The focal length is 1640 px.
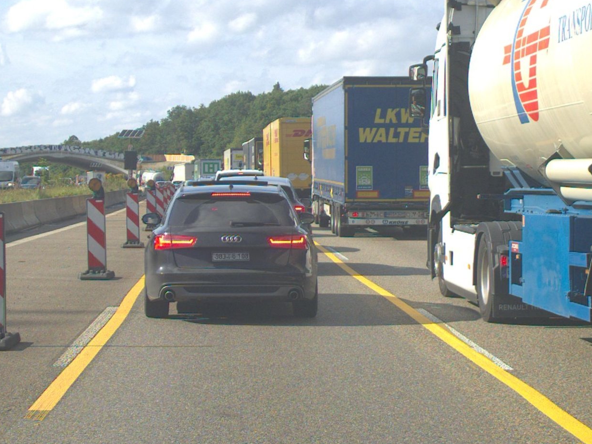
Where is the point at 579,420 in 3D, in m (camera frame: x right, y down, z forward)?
(1.80, 1.25, 10.47)

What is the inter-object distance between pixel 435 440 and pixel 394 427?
516mm

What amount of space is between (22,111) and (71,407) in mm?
4449

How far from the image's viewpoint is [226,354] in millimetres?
14215

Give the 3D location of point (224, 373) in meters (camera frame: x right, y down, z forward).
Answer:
(-0.56, 1.17, 12.77)

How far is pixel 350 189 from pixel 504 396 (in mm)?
30969

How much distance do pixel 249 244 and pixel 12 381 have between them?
488 centimetres

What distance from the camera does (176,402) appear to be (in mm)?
11046

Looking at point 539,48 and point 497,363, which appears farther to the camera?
point 539,48

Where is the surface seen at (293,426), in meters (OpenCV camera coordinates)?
(-0.02, 1.26, 10.21)

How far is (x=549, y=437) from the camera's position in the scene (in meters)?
9.82

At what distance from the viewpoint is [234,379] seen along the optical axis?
12531mm

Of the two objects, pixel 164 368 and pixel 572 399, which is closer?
pixel 572 399

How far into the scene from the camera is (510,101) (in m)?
16.4

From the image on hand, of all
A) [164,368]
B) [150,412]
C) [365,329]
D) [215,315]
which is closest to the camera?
[150,412]

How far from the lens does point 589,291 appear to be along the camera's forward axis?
12817 millimetres

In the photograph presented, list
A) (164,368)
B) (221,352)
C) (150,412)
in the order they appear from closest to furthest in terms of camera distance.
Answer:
(150,412)
(164,368)
(221,352)

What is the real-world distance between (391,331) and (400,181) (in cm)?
2404

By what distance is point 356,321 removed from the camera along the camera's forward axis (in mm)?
17569

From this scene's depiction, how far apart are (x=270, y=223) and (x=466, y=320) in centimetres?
232

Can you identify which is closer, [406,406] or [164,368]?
[406,406]

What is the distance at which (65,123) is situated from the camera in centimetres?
1472

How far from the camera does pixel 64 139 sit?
48.5 ft
